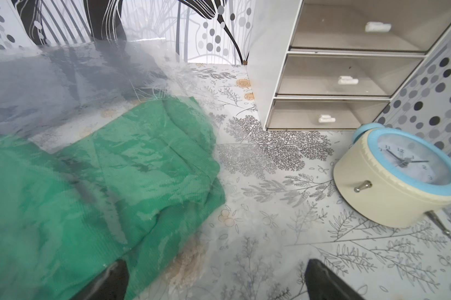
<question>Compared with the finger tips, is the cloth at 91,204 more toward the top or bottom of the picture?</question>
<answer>top</answer>
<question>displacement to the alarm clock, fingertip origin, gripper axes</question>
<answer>15.0cm to the right, 0.8cm up and 7.1cm forward</answer>
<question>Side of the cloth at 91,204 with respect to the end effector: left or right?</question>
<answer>left</answer>
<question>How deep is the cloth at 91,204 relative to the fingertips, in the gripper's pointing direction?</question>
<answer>6.2cm</answer>
